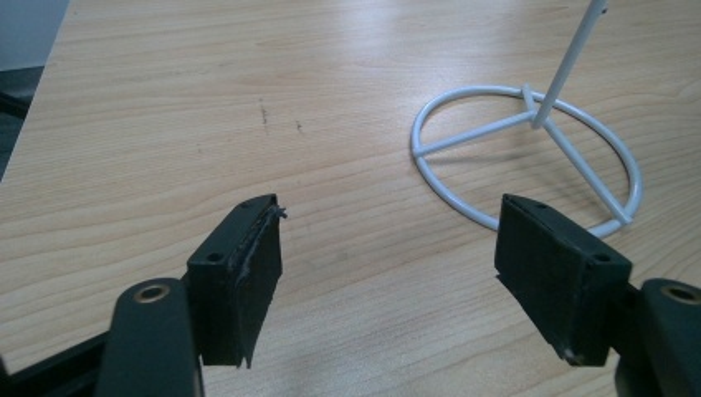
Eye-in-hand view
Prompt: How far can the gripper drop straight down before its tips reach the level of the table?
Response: around 60 mm

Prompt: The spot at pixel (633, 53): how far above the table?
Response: around 0 mm

